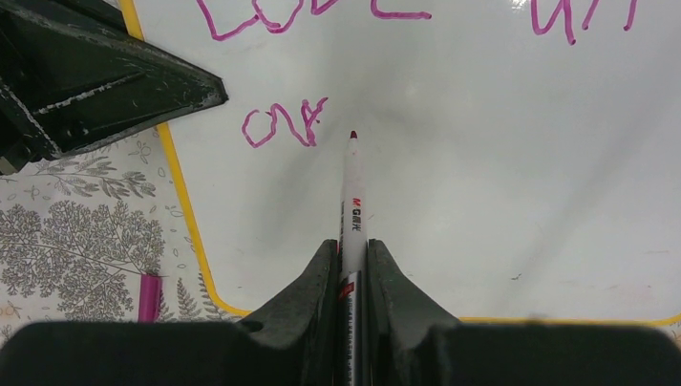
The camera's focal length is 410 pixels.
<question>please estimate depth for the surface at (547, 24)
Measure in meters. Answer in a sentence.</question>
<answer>Its depth is about 0.174 metres.</answer>
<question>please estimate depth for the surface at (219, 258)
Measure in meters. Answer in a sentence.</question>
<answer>Its depth is about 0.274 metres.</answer>
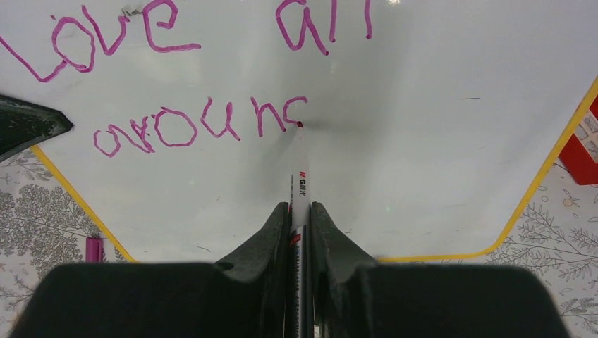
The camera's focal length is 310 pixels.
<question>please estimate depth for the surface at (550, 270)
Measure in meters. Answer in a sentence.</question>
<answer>Its depth is about 0.299 metres.</answer>
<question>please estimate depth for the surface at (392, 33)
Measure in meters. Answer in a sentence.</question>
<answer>Its depth is about 0.145 metres.</answer>
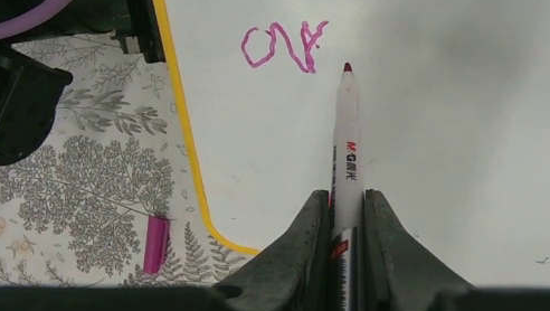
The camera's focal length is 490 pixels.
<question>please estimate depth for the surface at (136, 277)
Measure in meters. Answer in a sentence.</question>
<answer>Its depth is about 0.384 metres.</answer>
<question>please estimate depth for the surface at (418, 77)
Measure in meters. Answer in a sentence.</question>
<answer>Its depth is about 0.212 metres.</answer>
